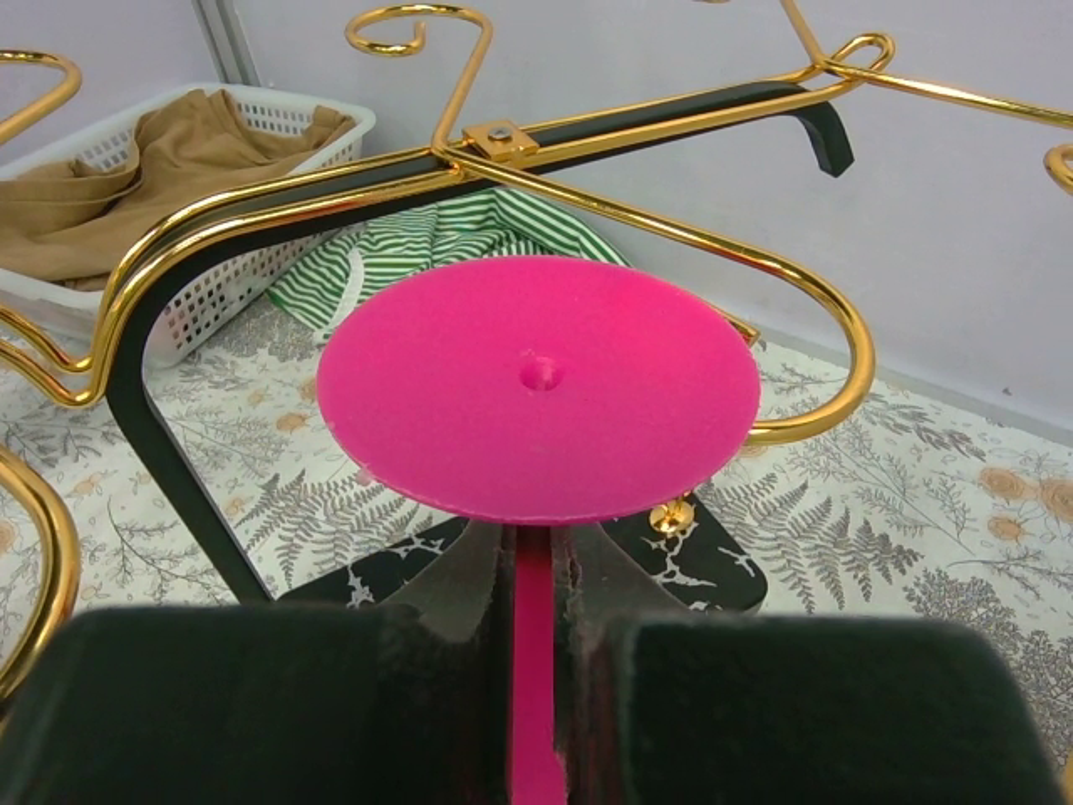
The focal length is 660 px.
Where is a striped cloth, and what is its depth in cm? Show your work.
Location: (359, 260)
Endpoints: (271, 298), (580, 221)
Size in the image = √((580 - 271)² + (298 - 221)²) = 318 px
Physical size ≈ 29.3 cm
Depth = focal length × physical size / size in the image = 660 × 29.3 / 318 = 60.8 cm
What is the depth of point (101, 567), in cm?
41.6
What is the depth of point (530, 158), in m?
0.19
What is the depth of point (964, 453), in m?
0.46
